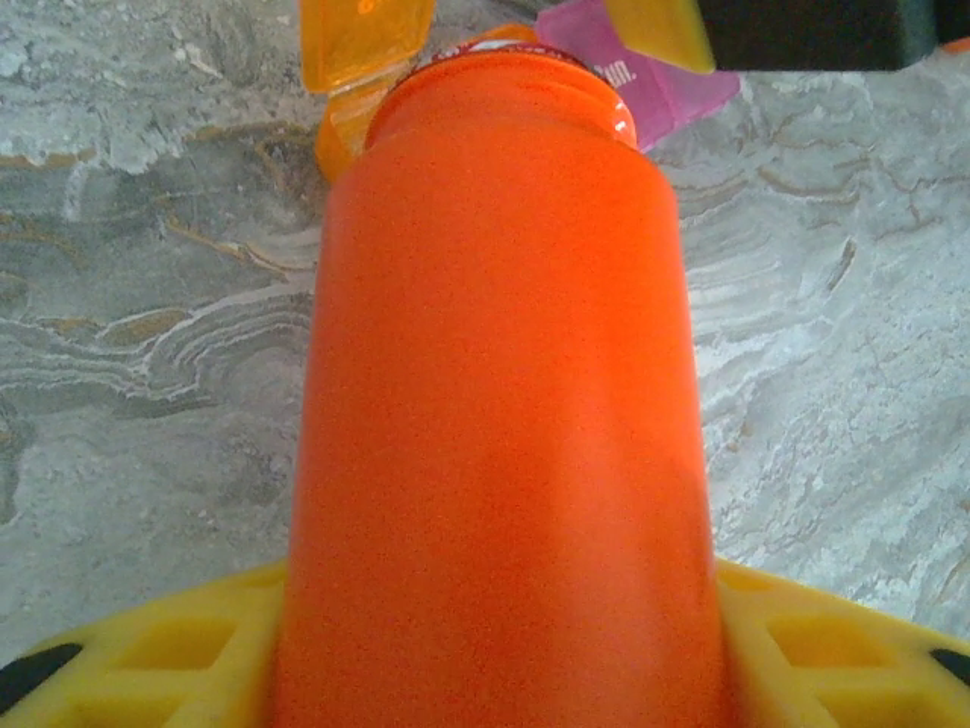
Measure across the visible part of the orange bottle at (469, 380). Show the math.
Real size ≈ 4.6 cm
Edge pixels: (306, 380), (694, 380)
Size in the image = 694 - 306 = 388 px
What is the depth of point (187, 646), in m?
0.067
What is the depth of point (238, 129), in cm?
13.1
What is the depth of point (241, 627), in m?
0.065
